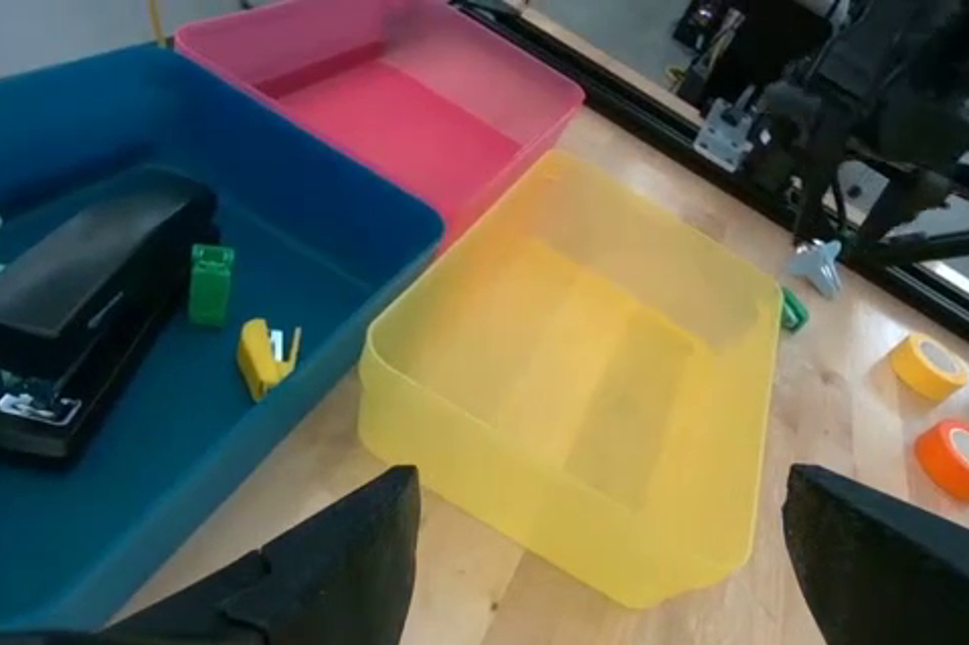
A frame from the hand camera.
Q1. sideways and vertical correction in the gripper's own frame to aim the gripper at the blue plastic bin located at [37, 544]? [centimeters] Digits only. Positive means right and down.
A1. -18.7, 8.1

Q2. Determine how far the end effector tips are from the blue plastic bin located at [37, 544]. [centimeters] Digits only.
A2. 22.5

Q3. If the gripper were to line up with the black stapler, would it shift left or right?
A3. left

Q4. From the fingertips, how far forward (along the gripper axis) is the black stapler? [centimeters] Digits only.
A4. 11.1

